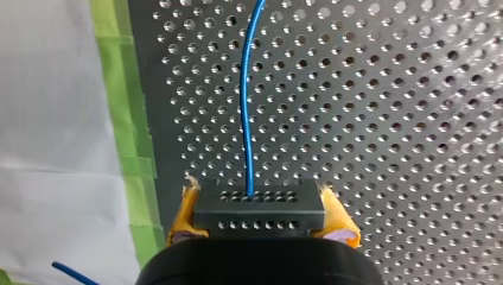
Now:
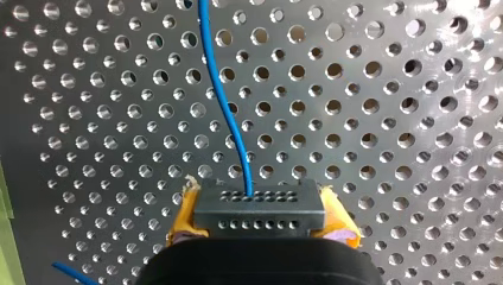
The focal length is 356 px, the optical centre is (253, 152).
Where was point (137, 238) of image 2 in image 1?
hidden
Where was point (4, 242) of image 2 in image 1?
[147, 195]
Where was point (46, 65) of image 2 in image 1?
[187, 81]
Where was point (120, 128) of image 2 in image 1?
[232, 120]
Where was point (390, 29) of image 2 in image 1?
[410, 58]
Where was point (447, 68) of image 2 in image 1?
[448, 81]
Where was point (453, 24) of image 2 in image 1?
[451, 54]
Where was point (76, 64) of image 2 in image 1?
[207, 80]
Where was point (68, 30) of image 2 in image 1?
[203, 59]
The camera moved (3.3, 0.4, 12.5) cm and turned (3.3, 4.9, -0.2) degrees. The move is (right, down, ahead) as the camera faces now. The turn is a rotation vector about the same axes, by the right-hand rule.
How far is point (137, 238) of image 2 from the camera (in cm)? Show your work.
Match in image 1: hidden, so can't triangulate
Depth by eye ≈ 25.4 cm
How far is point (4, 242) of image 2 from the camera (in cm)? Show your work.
Match in image 1: (147, 195)
Lens distortion: small
Without the rotation = (147, 195) rotated by (-3.3, -4.9, 0.2) degrees = (112, 217)
Disparity in x = 112 - 4 = 108 px
Pixels from centre = 112 - 253 = -141 px
Depth = (focal length × move right - pixels from centre × move ahead) / disparity = (356 × 3.3 - (-141) × 12.5) / 108 = (1174.8 - (-1762.5)) / 108 = 2937.3 / 108 = 27.2 cm
